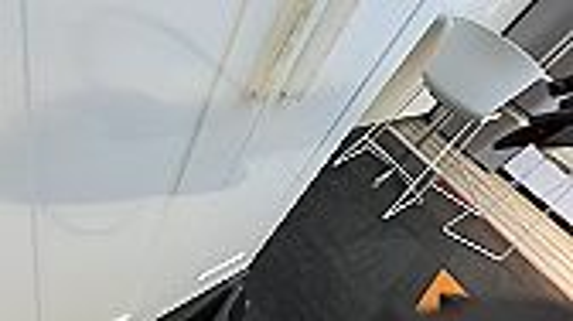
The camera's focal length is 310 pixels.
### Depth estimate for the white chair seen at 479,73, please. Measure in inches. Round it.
roughly 58 in

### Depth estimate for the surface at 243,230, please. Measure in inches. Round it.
roughly 36 in

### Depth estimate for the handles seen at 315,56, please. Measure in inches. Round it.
roughly 17 in

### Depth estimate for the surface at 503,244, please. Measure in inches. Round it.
roughly 95 in

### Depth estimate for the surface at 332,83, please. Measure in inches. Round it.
roughly 23 in

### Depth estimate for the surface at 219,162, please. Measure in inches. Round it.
roughly 21 in

